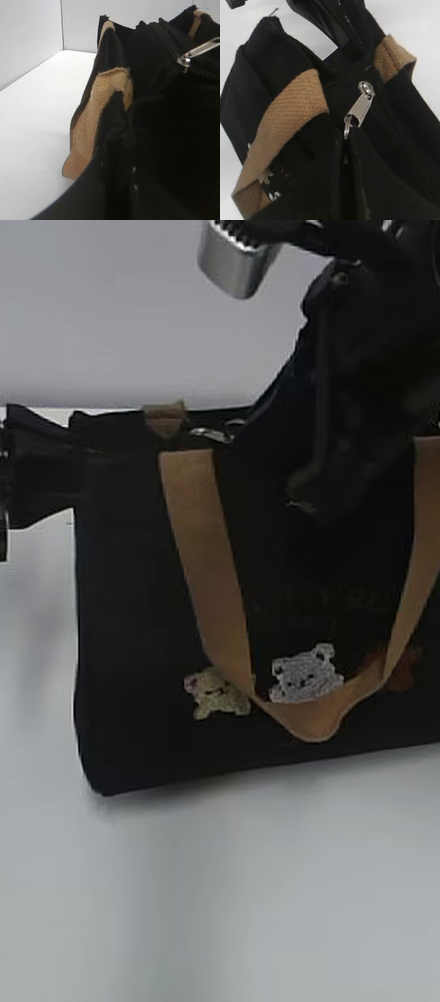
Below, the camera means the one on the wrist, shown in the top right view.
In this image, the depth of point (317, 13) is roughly 207 mm.
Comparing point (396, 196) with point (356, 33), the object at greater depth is point (356, 33).
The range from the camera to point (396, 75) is 168 mm.
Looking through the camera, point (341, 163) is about 91 mm away.
